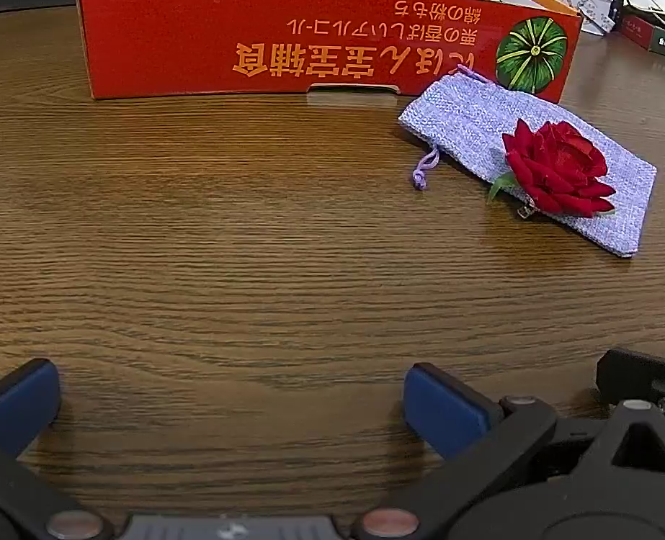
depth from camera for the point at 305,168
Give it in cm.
25.2 centimeters
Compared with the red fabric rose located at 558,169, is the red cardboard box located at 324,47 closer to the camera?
No
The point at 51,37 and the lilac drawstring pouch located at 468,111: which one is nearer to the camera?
The lilac drawstring pouch located at 468,111
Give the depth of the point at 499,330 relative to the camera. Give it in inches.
7.5 inches
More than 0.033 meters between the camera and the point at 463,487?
Yes
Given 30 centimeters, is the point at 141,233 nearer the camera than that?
Yes
